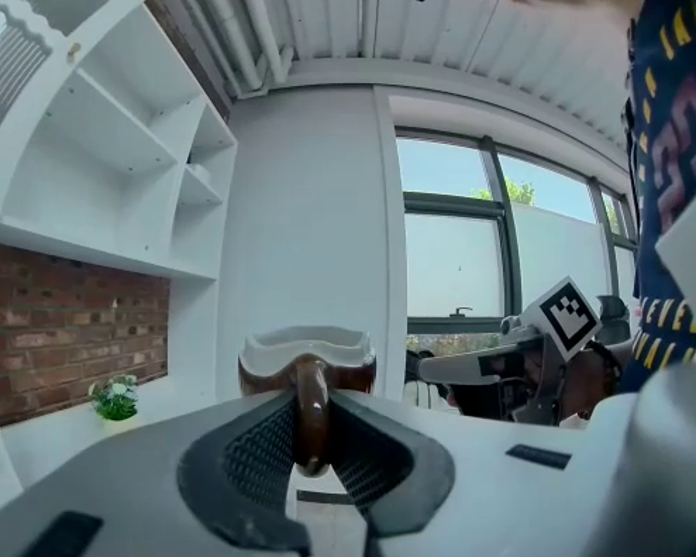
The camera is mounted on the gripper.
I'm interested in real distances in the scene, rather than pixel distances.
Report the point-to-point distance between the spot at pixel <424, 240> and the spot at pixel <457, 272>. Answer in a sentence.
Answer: It comes to 32 cm.
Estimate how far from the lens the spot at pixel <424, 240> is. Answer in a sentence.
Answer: Its depth is about 145 cm.
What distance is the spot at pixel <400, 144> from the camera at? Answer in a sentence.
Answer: It's roughly 156 cm from the lens.
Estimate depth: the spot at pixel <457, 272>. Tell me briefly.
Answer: Around 144 cm.
